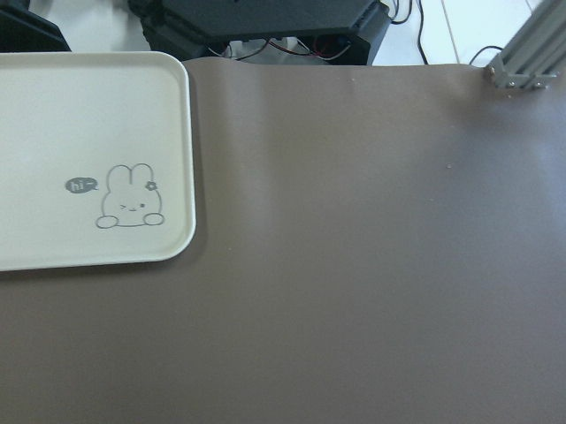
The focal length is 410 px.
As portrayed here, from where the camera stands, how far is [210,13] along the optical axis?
1.443 feet

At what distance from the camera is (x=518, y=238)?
41.6cm

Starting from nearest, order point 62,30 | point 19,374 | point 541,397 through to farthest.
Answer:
point 19,374 → point 541,397 → point 62,30

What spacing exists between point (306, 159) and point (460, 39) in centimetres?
39.3

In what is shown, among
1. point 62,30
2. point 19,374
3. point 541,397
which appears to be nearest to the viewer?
point 19,374

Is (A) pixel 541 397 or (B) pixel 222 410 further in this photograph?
(A) pixel 541 397

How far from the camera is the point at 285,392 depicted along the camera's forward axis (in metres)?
0.346

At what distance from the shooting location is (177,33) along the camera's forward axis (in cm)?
44.3

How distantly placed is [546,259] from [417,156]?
164 mm

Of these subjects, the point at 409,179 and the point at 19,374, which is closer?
the point at 19,374

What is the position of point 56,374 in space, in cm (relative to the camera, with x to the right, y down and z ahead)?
(-18.3, 12.9, 33.1)

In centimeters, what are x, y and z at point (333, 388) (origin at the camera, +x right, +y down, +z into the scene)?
(4.3, 14.8, 35.1)

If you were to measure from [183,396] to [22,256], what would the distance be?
185mm

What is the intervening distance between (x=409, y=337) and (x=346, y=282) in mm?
74

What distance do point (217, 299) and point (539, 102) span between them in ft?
1.394

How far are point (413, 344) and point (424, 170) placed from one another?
17.6cm

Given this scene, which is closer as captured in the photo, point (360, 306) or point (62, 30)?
point (360, 306)

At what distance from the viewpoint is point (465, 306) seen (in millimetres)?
386

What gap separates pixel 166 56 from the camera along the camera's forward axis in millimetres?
427

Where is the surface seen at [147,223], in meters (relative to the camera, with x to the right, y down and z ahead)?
(-0.125, 0.008, 0.378)

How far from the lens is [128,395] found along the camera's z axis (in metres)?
0.332

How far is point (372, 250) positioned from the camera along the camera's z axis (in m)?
0.395

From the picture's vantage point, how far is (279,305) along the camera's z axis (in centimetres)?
36.8
